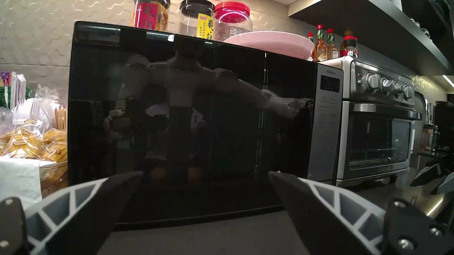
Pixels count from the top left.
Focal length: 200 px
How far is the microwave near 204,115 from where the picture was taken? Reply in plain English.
It's roughly 0.316 meters from the lens.
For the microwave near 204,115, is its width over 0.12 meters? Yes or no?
yes
